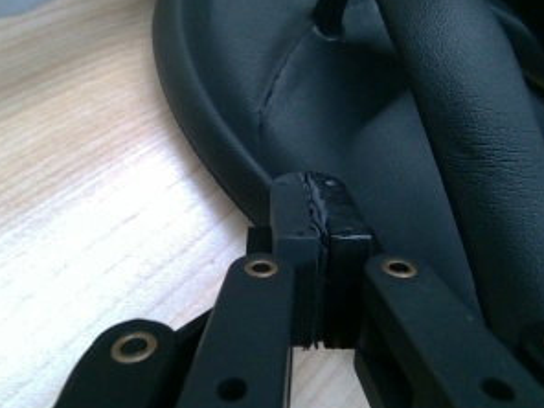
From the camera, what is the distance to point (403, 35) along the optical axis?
0.102m

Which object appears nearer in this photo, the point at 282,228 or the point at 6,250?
the point at 282,228

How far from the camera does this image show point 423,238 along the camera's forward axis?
0.399ft

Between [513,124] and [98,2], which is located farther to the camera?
[98,2]

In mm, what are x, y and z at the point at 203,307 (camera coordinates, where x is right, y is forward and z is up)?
(-21, 120, -31)

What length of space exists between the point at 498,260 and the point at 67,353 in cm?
11.4

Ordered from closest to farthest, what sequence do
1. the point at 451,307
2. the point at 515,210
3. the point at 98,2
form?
the point at 451,307, the point at 515,210, the point at 98,2

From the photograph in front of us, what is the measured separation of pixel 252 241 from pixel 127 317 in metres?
0.052

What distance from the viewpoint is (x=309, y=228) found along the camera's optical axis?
0.261 ft

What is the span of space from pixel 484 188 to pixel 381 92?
0.061 meters

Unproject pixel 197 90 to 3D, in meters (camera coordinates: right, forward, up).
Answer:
(-0.023, 0.122, 0.035)

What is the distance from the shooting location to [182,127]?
12.8cm

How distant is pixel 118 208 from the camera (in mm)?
124

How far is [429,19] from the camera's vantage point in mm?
101

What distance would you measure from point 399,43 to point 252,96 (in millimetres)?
47

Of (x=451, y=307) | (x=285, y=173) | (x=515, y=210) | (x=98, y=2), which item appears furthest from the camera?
(x=98, y=2)

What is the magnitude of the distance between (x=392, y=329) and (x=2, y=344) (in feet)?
0.333

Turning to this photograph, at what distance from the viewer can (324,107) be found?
0.136 meters

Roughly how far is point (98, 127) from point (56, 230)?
3.7cm

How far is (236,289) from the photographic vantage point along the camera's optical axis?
0.068m

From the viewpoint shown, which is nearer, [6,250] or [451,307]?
[451,307]

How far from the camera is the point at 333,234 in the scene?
0.258ft

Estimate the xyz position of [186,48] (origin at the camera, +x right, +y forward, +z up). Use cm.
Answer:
(-2.7, 12.6, 4.9)
